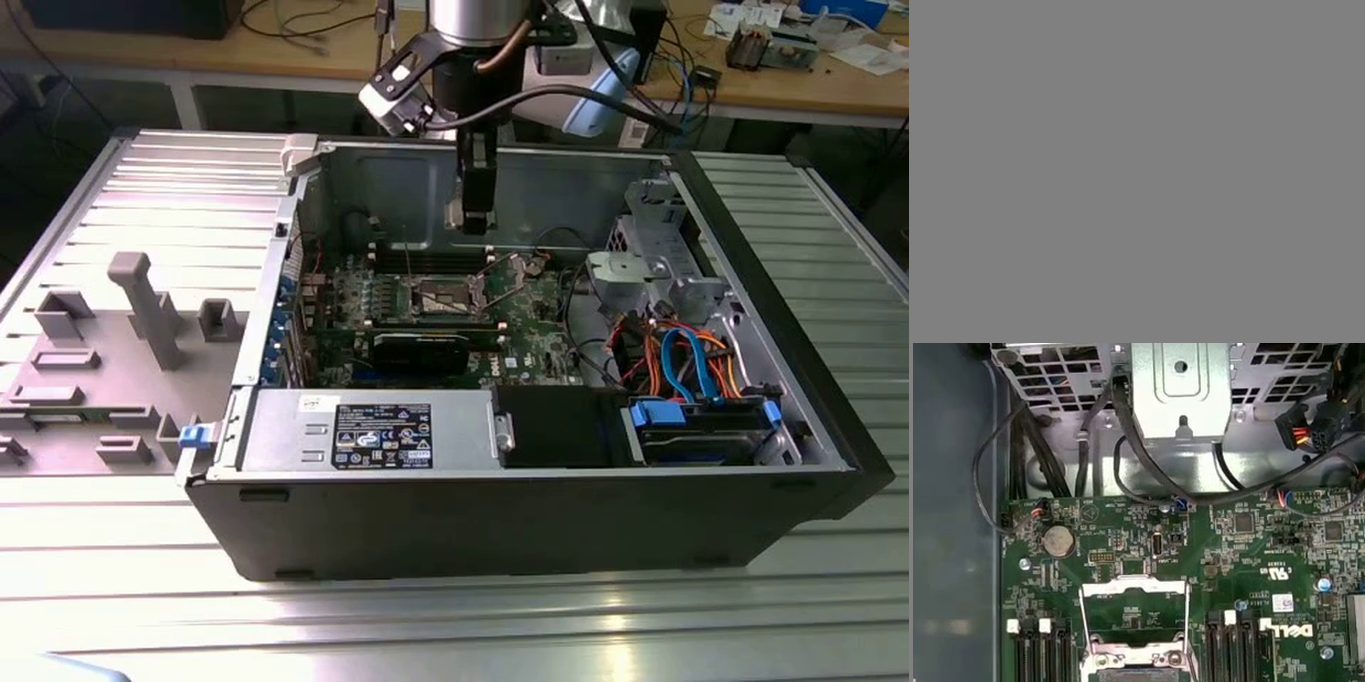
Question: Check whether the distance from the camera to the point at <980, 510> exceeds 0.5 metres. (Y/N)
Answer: N

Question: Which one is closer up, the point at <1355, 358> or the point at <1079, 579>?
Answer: The point at <1355, 358>

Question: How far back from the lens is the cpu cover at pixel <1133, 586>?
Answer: 0.282 metres

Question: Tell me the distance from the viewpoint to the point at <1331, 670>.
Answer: 0.270 metres

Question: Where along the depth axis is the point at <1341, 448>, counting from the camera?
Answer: 0.277 metres

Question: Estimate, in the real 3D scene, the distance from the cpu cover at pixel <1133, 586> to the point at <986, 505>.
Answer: 0.107 metres

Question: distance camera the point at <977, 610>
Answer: 0.253 metres

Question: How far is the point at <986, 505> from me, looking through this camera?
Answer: 0.277 metres

